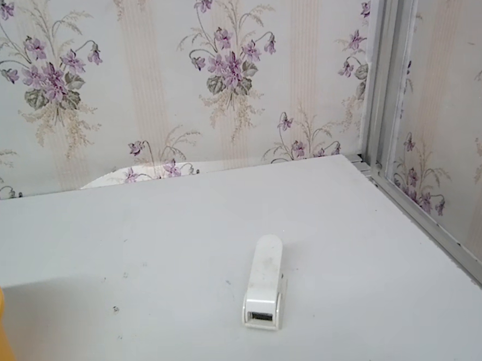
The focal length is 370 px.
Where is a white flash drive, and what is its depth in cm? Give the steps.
Pixel: (265, 284)
Endpoints: (260, 328), (270, 235)
Size in pixels = √((270 − 260)² + (328 − 235)²) = 94 px
True size ≈ 6.9 cm
Distance = focal length × true size ÷ size in pixels = 370 × 6.9 ÷ 94 = 27.2 cm
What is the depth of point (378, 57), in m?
0.54
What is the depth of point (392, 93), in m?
0.54
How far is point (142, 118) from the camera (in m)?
0.50
